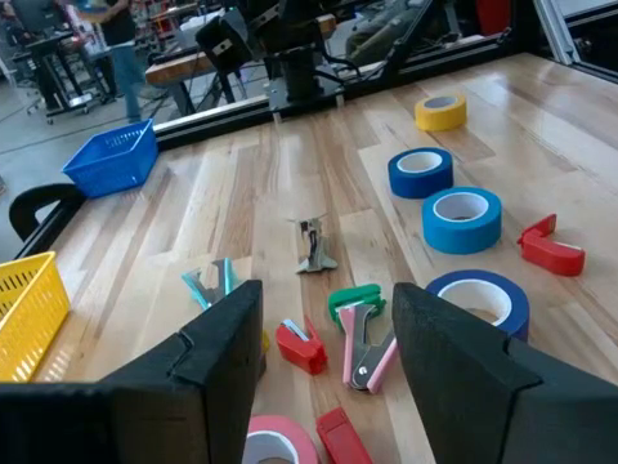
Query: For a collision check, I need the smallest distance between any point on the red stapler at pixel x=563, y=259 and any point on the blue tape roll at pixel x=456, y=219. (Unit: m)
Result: 0.019
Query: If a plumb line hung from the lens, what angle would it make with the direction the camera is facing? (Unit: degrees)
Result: 56
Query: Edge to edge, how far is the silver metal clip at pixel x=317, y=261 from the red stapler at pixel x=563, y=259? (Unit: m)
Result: 0.139
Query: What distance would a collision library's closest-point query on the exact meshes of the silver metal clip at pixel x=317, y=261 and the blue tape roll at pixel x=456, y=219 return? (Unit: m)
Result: 0.075
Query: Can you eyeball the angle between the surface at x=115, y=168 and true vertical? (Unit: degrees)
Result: 9
